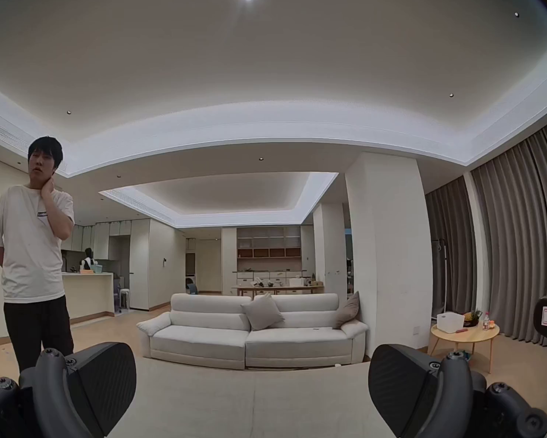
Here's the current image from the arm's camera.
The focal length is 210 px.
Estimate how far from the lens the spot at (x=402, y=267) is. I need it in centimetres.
195 centimetres

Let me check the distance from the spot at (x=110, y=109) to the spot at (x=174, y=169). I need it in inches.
45 inches

